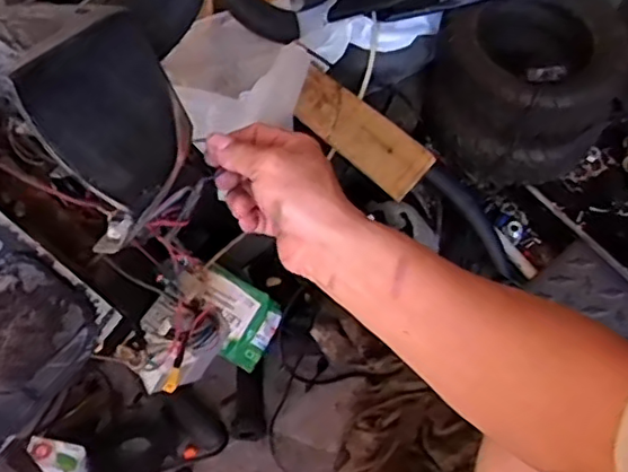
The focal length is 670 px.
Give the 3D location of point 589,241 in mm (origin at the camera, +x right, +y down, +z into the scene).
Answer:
(397, 7, 951)

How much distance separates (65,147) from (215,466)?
0.66 metres

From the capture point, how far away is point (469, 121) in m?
0.93

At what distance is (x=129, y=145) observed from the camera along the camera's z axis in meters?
0.32

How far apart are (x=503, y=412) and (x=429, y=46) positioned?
2.145ft

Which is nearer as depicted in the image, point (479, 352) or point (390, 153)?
point (479, 352)

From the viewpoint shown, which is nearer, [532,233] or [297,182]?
[297,182]

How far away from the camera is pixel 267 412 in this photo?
2.924 ft

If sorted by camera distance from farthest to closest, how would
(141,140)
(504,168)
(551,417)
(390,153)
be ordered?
(504,168)
(390,153)
(551,417)
(141,140)

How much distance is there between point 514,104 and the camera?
2.844 feet

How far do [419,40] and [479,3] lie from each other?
96 millimetres

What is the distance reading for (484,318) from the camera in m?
0.45

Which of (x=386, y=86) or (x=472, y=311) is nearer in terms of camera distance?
(x=472, y=311)

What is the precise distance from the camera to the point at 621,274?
3.064ft

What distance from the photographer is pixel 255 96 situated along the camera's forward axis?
88.4 cm

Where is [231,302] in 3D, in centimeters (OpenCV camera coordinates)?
(-10.9, 8.8, 90.0)

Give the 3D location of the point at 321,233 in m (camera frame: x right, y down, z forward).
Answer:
(0.006, -0.002, 0.466)

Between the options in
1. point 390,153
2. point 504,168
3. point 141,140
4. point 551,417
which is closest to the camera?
point 141,140

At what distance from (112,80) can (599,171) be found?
86.8cm

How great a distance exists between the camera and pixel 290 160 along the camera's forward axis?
479mm

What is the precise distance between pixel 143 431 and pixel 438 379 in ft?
1.77

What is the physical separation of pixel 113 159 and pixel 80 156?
1.6 cm

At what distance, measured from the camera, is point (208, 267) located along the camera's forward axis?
0.93 meters
